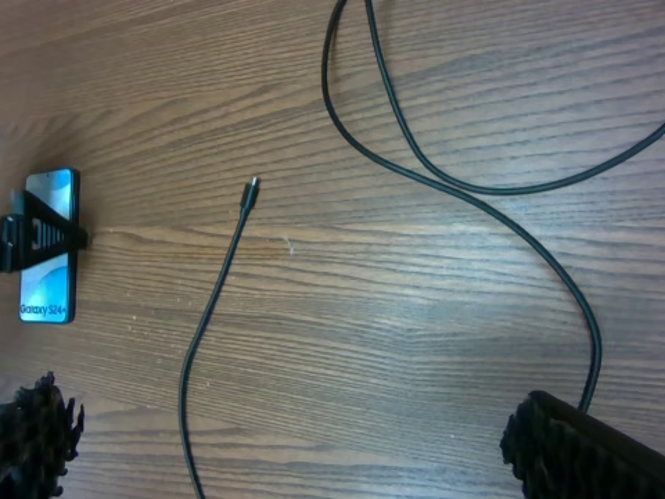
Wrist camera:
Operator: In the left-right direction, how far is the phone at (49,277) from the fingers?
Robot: 257 millimeters left to line up with the phone at (49,277).
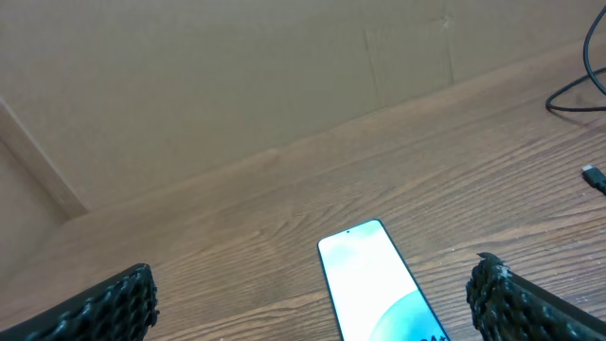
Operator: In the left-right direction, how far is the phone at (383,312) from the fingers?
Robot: 65 millimeters right to line up with the phone at (383,312).
